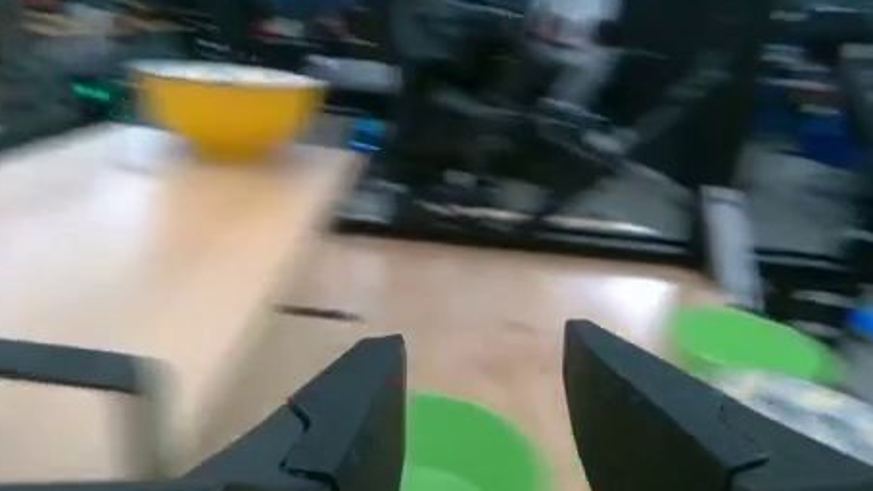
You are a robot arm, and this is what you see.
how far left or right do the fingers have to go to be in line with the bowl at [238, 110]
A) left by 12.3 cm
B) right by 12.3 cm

A) left by 12.3 cm

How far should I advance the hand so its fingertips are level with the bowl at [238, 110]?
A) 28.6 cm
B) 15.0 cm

A) 28.6 cm

